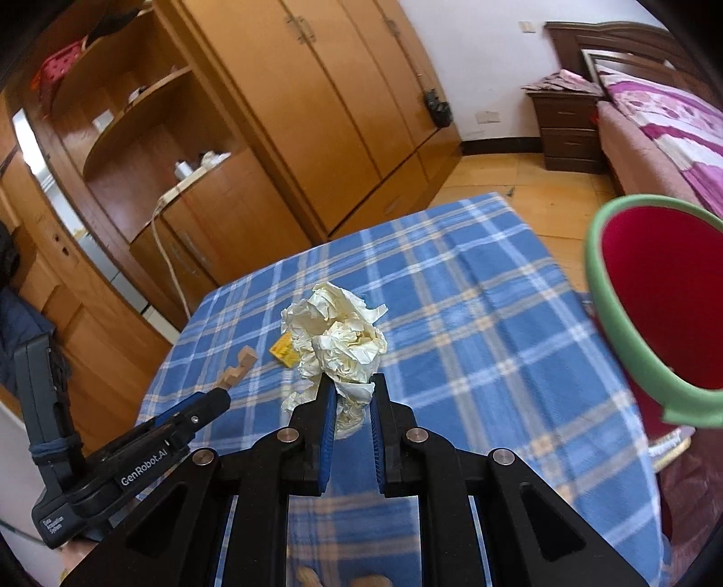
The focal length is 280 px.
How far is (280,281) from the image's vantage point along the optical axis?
412mm

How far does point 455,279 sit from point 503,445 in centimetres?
16.7

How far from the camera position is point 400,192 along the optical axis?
1228mm

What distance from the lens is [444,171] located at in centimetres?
159.3

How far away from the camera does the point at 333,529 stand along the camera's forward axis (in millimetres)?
148

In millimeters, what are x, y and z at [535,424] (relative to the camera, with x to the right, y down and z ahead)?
(116, 75, 142)

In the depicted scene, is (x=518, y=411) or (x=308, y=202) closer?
(x=518, y=411)

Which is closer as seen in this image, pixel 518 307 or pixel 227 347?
pixel 518 307

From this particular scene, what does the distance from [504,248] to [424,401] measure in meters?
0.183

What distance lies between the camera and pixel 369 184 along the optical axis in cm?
106.1

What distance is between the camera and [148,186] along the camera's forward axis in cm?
80.5

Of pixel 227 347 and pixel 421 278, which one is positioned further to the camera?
pixel 227 347

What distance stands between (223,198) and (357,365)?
2.664 ft

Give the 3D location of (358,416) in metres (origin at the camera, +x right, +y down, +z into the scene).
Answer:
(0.001, 0.048, 0.118)

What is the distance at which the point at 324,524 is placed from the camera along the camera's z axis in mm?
153

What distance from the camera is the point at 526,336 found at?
18.7 cm

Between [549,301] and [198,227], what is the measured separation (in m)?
0.858

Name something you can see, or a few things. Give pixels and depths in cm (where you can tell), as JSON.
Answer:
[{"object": "bin", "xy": [606, 289]}, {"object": "plaid cloth", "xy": [475, 316], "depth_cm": 22.4}, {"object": "paper wad", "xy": [337, 337], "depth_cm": 11.4}]
